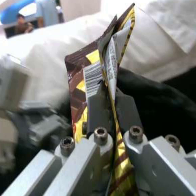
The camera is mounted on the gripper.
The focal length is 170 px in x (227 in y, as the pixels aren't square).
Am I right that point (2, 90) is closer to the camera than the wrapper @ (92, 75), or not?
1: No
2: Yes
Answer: 1
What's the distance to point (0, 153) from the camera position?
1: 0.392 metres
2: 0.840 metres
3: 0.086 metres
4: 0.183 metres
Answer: 4
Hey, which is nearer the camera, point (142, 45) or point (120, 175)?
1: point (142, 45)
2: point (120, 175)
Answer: 2
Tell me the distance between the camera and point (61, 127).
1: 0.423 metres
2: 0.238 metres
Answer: 2
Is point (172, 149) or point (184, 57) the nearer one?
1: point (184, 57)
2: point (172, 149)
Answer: 2
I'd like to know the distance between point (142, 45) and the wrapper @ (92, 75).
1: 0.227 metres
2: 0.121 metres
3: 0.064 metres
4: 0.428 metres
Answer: 4
